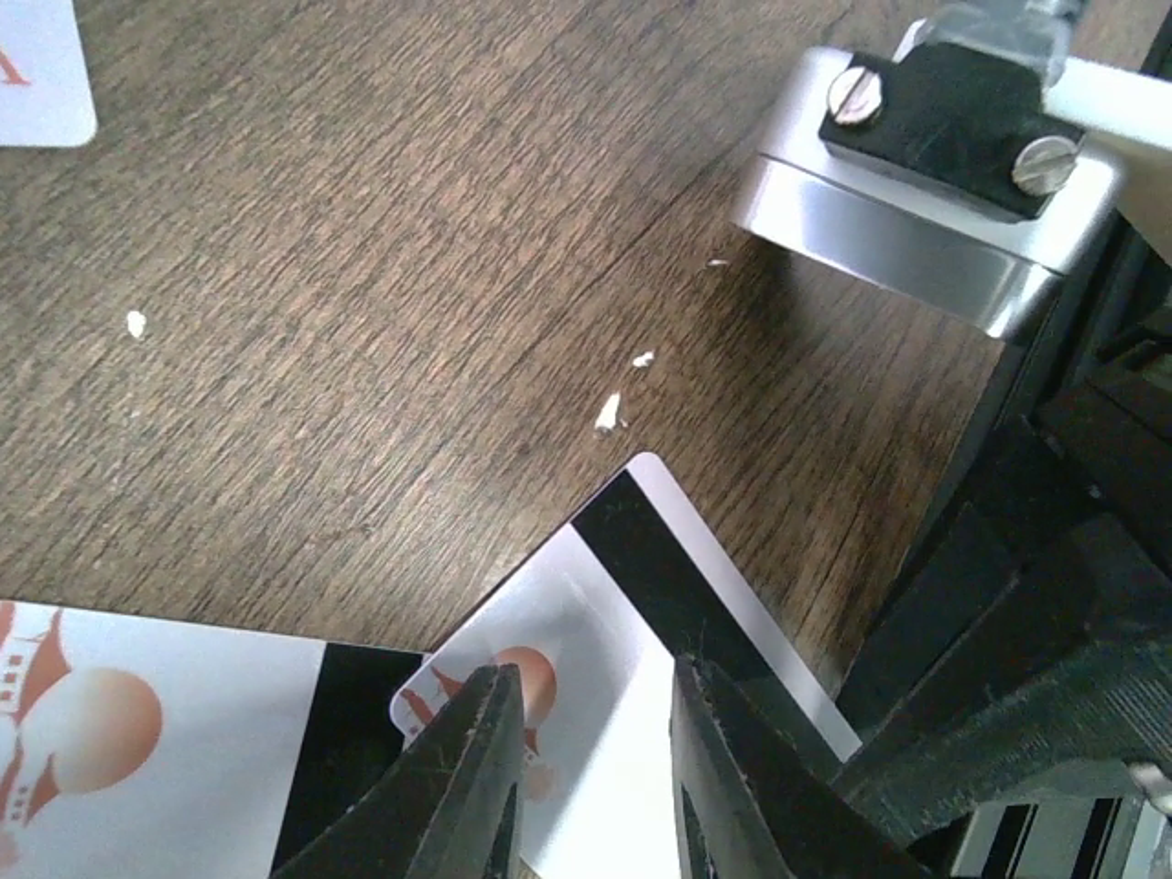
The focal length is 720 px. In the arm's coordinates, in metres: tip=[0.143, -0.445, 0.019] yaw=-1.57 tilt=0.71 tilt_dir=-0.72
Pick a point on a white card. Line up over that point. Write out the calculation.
White card: at (46, 101)
Spot straight below the gripper: (562, 689)
Gap right in the picture ≈ -0.064 m
Gap up in the picture ≈ 0.071 m
Picture right, in the arm's axes = (cos(yaw), sin(yaw)) = (cos(-1.57), sin(-1.57)) = (0.001, -1.000)
Picture up, in the arm's axes = (-sin(yaw), cos(yaw)) = (1.000, 0.001)
Move = gap right × picture right + gap up × picture up = -0.064 × (0.001, -1.000) + 0.071 × (1.000, 0.001) = (0.071, 0.064) m
Goal = tip + move = (0.143, -0.445) + (0.071, 0.064) = (0.214, -0.381) m
Distance to move = √(0.071² + 0.064²) = 0.096 m
Lined up before moving (within 0.02 m)? 0.096 ≥ 0.02, so no
